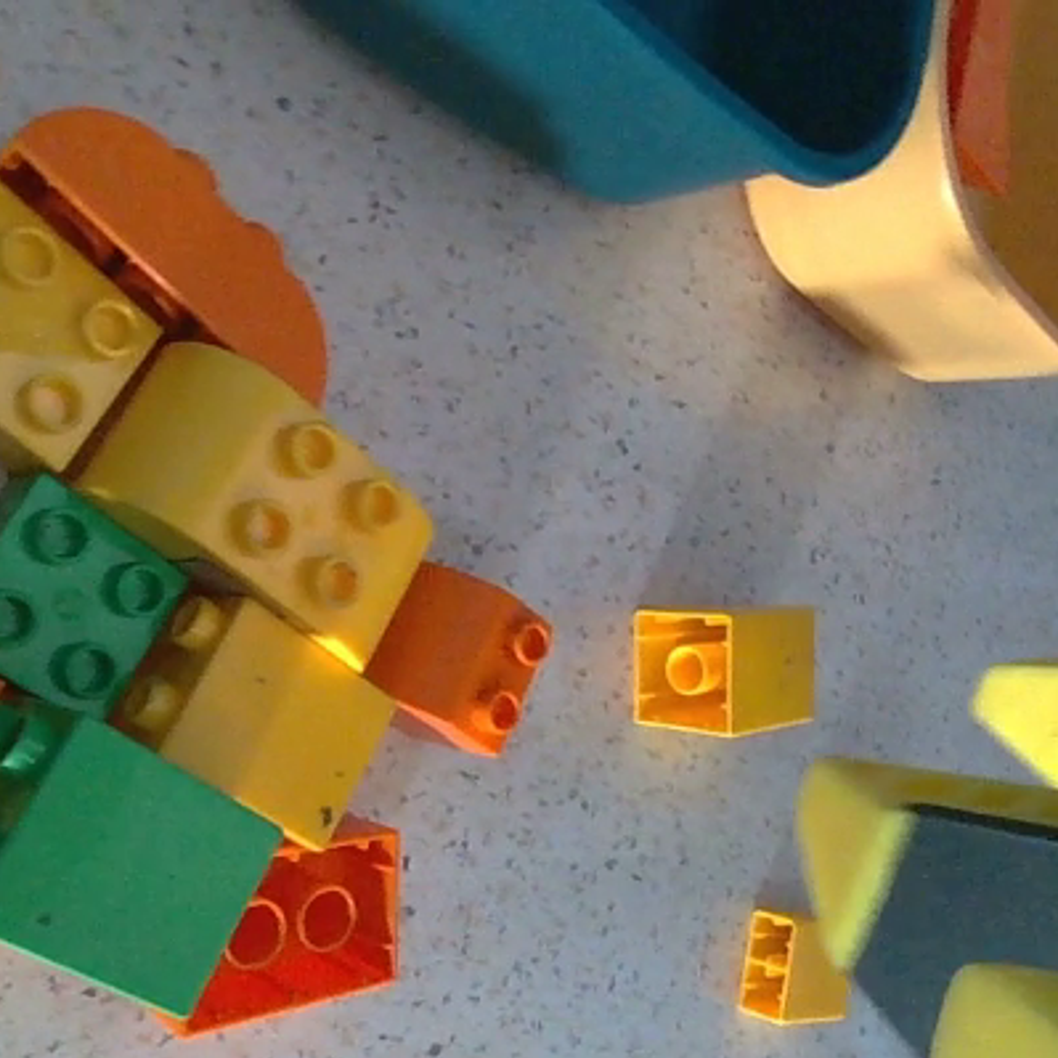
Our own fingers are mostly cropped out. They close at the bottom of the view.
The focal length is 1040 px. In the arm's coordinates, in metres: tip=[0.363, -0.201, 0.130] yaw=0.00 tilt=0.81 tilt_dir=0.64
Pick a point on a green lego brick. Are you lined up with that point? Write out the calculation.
Green lego brick: pixel (59, 608)
Where the gripper would land if lowered vertically: (123, 869)
Offset right in the picture ≈ 0.002 m
Offset up in the picture ≈ 0.037 m
Picture right, in the arm's axes = (cos(yaw), sin(yaw)) = (cos(0.00), sin(0.00)) = (1.000, 0.000)
Picture up, in the arm's axes = (-sin(yaw), cos(yaw)) = (0.000, 1.000)
Move = offset right × picture right + offset up × picture up = 0.002 × (1.000, 0.000) + 0.037 × (0.000, 1.000) = (0.002, 0.037) m
New position = tip + move = (0.363, -0.201) + (0.002, 0.037) = (0.365, -0.164) m
Length of the move = √(0.002² + 0.037²) = 0.037 m
Lined up (within 0.02 m)? 0.037 ≥ 0.02, so no
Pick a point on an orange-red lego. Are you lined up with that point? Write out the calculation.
Orange-red lego: pixel (460, 650)
Where the gripper would land if lowered vertically: (123, 869)
Offset right in the picture ≈ 0.082 m
Offset up in the picture ≈ 0.028 m
Picture right, in the arm's axes = (cos(yaw), sin(yaw)) = (cos(0.00), sin(0.00)) = (1.000, 0.000)
Picture up, in the arm's axes = (-sin(yaw), cos(yaw)) = (0.000, 1.000)
Move = offset right × picture right + offset up × picture up = 0.082 × (1.000, 0.000) + 0.028 × (0.000, 1.000) = (0.082, 0.028) m
New position = tip + move = (0.363, -0.201) + (0.082, 0.028) = (0.445, -0.173) m
Length of the move = √(0.082² + 0.028²) = 0.087 m
Lined up (within 0.02 m)? 0.087 ≥ 0.02, so no
